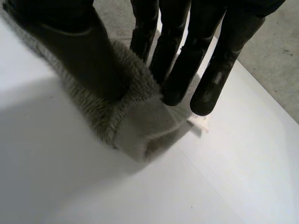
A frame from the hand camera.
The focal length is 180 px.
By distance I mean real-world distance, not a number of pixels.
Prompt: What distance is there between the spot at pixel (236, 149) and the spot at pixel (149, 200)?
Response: 14.5 cm

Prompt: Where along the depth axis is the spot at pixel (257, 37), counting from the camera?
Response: 54.9 cm

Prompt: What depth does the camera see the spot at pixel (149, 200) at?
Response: 11.9 cm

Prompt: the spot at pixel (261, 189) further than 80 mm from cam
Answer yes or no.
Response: yes

